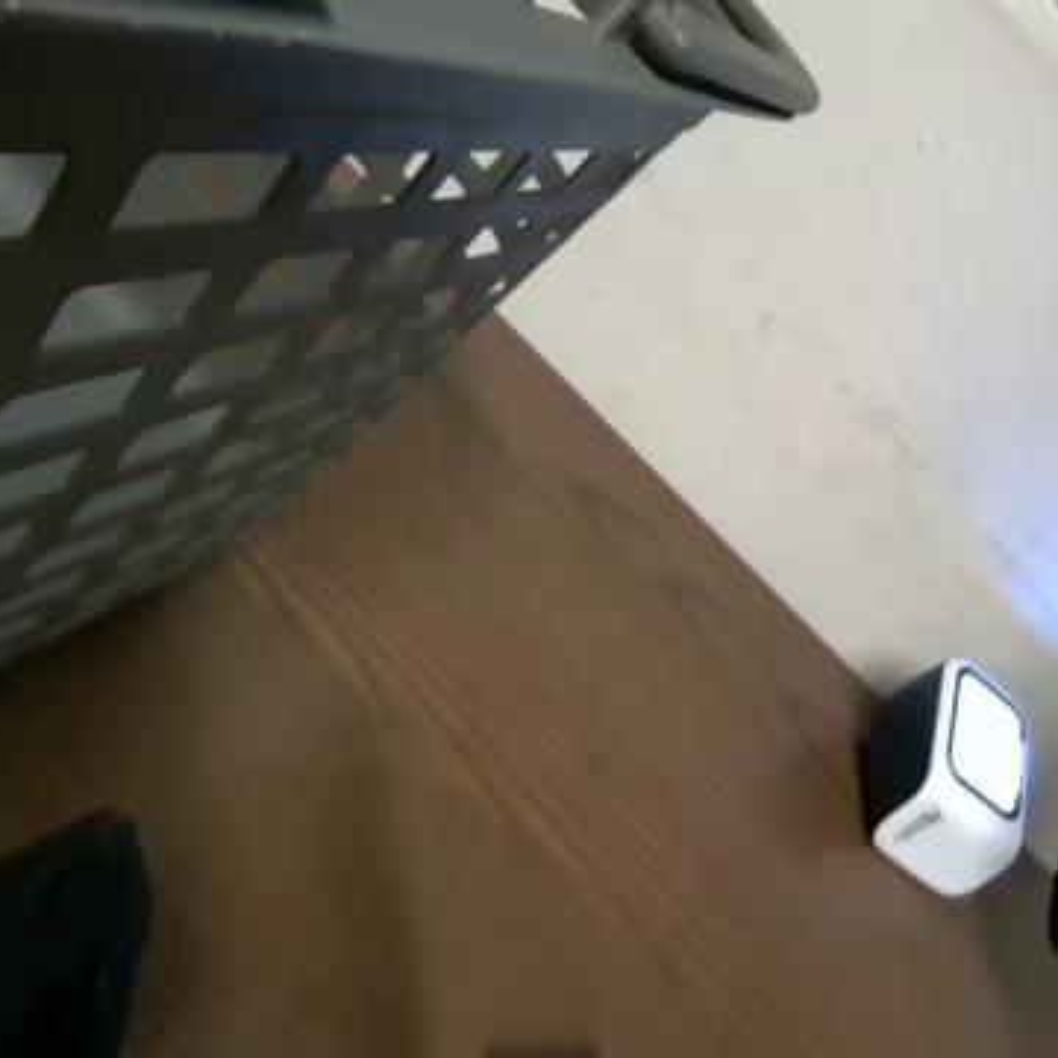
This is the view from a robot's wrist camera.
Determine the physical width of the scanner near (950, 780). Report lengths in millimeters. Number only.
100

